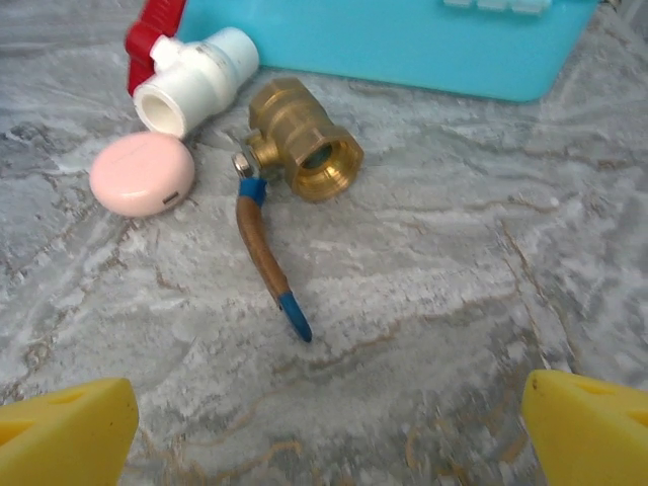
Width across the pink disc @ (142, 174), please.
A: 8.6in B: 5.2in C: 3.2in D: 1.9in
D
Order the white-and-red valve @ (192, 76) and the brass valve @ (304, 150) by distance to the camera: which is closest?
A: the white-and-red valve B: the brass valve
B
